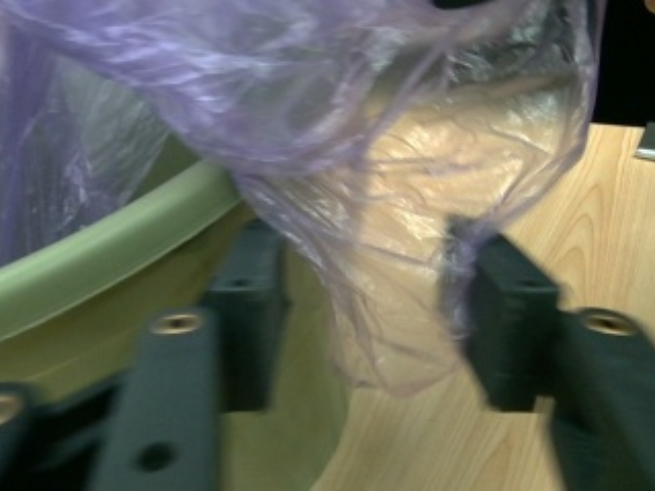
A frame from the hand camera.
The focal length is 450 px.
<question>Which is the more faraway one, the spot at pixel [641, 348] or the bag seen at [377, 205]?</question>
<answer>The bag seen at [377, 205].</answer>
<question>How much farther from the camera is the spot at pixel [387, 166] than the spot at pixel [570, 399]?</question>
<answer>0.033 m.</answer>
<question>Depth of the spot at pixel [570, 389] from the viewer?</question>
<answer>0.068 m.</answer>
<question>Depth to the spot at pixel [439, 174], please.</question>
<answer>0.101 m.</answer>
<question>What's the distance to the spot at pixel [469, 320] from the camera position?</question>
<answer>0.088 m.</answer>
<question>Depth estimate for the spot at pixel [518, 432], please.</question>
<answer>0.237 m.</answer>
